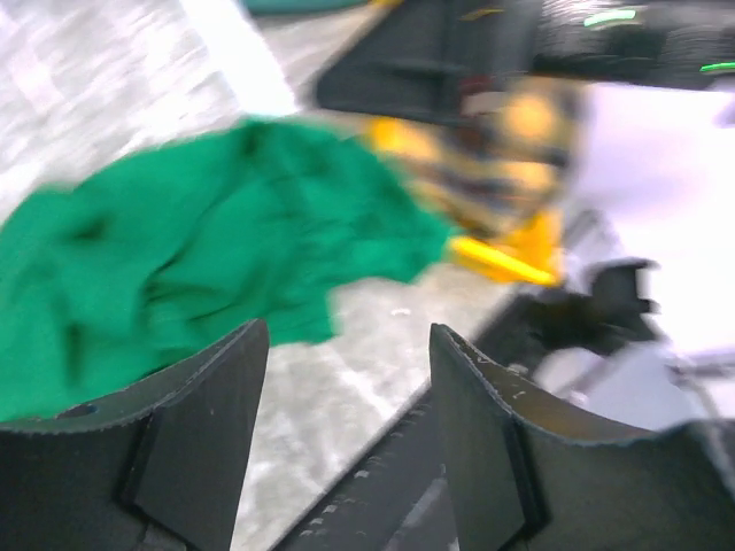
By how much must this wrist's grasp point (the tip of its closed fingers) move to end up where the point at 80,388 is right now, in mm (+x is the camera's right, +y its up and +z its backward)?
(-131, -35, -65)

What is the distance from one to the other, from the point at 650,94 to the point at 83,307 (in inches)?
27.76

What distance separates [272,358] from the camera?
36.2 cm

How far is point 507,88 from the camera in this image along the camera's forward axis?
0.208m

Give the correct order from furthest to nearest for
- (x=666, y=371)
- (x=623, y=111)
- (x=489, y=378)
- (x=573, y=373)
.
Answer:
(x=666, y=371), (x=623, y=111), (x=573, y=373), (x=489, y=378)

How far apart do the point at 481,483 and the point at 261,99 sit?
1.267 ft

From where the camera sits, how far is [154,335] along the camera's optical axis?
236mm

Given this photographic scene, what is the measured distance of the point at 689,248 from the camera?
0.676m

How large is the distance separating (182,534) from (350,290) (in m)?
0.340

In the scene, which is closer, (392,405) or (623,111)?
(392,405)

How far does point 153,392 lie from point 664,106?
72.9 cm

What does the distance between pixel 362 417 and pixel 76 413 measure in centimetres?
33.8

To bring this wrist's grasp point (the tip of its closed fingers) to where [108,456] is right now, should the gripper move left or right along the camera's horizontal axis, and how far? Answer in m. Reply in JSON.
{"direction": "left", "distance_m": 0.029}

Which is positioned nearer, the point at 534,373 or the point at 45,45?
the point at 45,45

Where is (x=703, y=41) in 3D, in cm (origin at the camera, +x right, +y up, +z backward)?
(15.0, 10.5, -19.9)

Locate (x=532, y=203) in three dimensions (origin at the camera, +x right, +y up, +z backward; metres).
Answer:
(0.182, 0.082, -0.489)

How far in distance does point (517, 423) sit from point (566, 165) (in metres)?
0.540

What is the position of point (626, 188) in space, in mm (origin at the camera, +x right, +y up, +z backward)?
(402, 138, -687)

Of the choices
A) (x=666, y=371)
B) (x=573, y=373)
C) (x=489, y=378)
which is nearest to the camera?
(x=489, y=378)

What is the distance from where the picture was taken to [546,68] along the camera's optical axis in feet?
0.718

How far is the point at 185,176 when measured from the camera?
31.4 centimetres

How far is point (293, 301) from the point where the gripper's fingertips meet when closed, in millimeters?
207

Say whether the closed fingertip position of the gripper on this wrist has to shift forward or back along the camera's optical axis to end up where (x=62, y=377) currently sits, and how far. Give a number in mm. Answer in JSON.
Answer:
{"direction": "forward", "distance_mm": 61}

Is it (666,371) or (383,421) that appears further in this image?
(666,371)

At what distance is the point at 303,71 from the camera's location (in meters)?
0.460

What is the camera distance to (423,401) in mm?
435

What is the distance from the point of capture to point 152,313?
0.807 ft
